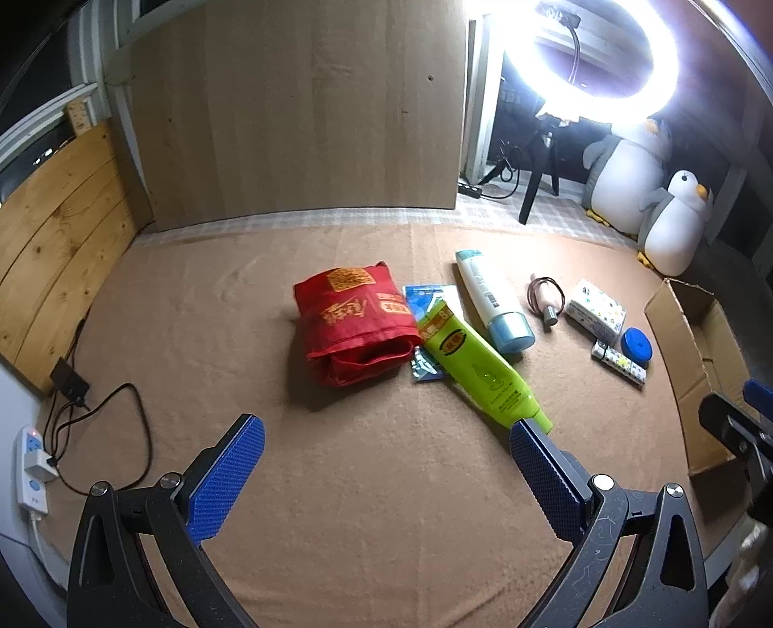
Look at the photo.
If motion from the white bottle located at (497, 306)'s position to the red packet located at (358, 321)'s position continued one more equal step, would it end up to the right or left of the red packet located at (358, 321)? left
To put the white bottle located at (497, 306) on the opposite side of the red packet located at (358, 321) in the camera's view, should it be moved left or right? left
